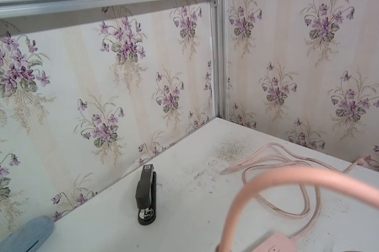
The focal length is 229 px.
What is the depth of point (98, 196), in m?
0.539
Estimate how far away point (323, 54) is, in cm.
60.6
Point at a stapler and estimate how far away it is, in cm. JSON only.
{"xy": [146, 197], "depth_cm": 44.9}
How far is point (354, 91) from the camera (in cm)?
59.3
